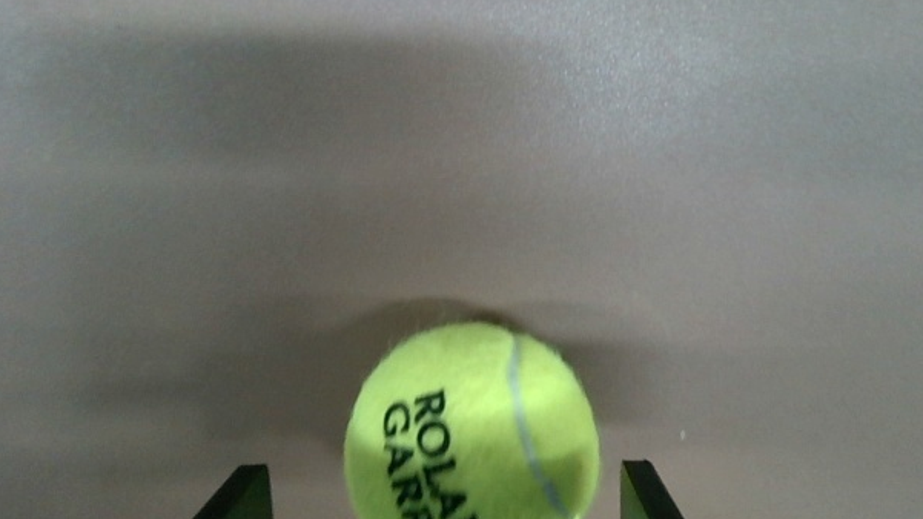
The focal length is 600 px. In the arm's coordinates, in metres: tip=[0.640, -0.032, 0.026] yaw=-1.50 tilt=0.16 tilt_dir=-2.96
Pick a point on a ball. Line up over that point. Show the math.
Ball: pixel (470, 452)
Going straight down, the gripper lands at: (446, 475)
Gap right in the image ≈ 0.007 m
Gap up in the image ≈ 0.025 m
Image right, in the arm's axes = (cos(yaw), sin(yaw)) = (cos(-1.50), sin(-1.50)) = (0.071, -0.997)
Image up, in the arm's axes = (-sin(yaw), cos(yaw)) = (0.997, 0.071)
Move = gap right × image right + gap up × image up = 0.007 × (0.071, -0.997) + 0.025 × (0.997, 0.071) = (0.025, -0.005) m
New position = tip + move = (0.640, -0.032) + (0.025, -0.005) = (0.665, -0.037) m
Length of the move = √(0.025² + (-0.005)²) = 0.025 m
Lined up before the move (within 0.02 m)? 0.025 ≥ 0.02, so no
